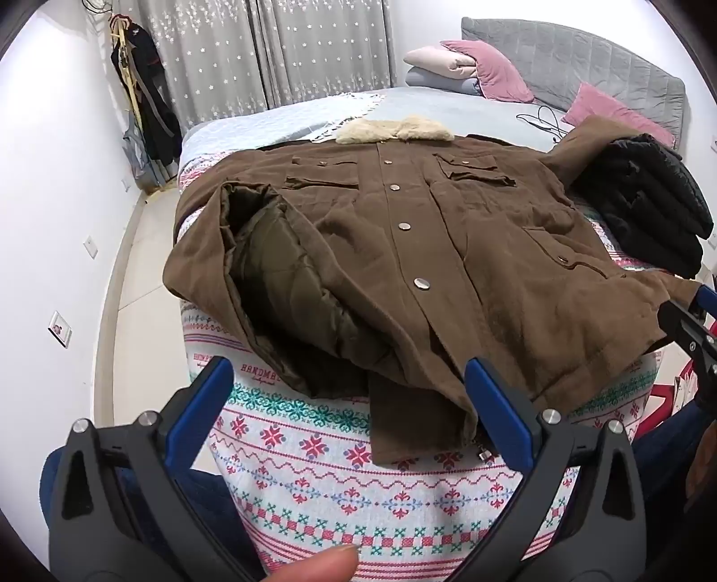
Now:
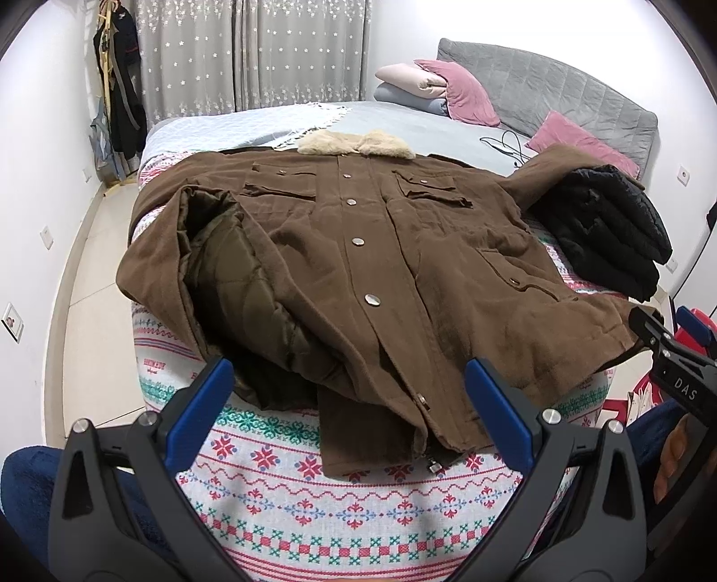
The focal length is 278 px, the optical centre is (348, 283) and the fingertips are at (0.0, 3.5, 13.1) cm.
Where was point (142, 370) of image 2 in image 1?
[192, 365]
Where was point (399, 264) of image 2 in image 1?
[447, 246]
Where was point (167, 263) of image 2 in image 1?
[213, 258]
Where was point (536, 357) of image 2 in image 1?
[586, 337]
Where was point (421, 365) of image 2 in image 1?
[472, 349]
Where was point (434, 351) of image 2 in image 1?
[485, 334]
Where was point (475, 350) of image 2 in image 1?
[526, 332]
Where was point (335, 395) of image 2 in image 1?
[385, 380]
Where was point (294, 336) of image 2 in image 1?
[342, 322]
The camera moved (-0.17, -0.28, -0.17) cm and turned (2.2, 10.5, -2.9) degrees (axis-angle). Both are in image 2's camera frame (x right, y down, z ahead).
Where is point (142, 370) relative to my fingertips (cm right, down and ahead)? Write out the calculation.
Match in image 1: (192, 365)
Lens distortion: too large to triangulate
Estimated depth ≈ 19.0 cm
Right of the camera ≈ -18.5 cm
Down from the camera ≈ 7.9 cm
Offset = (right, down, depth) − fingertips = (-18.5, 7.9, 19.0) − (0.0, 3.5, 13.1) = (-18.5, 4.4, 5.9) cm
Would closing now pinch that exact spot? no
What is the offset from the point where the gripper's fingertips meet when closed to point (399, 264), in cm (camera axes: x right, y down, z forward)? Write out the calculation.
Match in image 1: (447, 246)
Lens distortion: small
Corrected for the turn = (447, 246) rotated by (-2.2, -10.5, 2.9) degrees = (394, 262)
Parallax in x = 394 − 399 = -5 px, too small to triangulate
Estimated depth ≈ 27.4 cm
Right of the camera ≈ 5.2 cm
Down from the camera ≈ -1.9 cm
Offset = (right, down, depth) − fingertips = (5.2, -1.9, 27.4) − (0.0, 3.5, 13.1) = (5.2, -5.4, 14.3) cm
Would closing now pinch that exact spot? no
